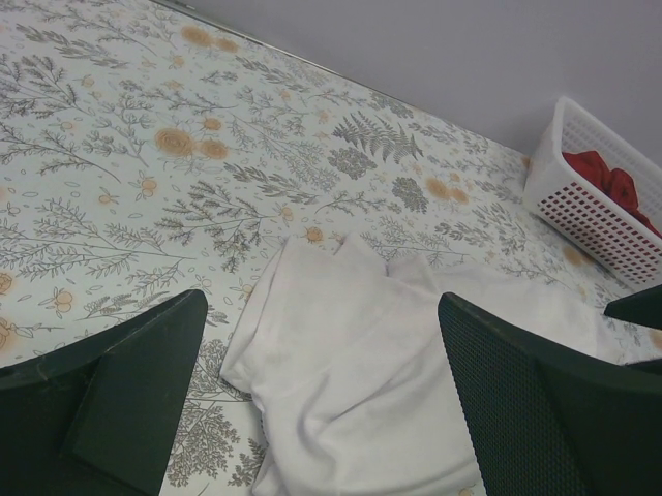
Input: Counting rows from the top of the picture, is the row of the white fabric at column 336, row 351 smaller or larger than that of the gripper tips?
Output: Larger.
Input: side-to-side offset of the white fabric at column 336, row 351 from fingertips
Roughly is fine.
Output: Right 14 millimeters.
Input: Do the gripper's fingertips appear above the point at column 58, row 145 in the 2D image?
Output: No.
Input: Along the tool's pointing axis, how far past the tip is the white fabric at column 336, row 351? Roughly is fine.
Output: 86 millimeters.
